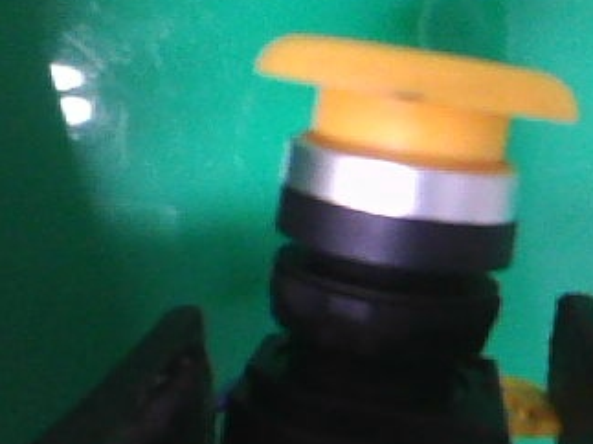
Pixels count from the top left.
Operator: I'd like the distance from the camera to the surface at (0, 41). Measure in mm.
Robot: 137
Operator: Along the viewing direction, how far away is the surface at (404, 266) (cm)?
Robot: 9.9
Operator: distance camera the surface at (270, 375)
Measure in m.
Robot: 0.103
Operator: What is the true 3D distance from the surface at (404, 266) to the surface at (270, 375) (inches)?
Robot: 0.8
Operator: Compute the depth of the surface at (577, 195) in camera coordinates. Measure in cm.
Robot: 15.2
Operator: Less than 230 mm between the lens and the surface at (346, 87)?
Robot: Yes.
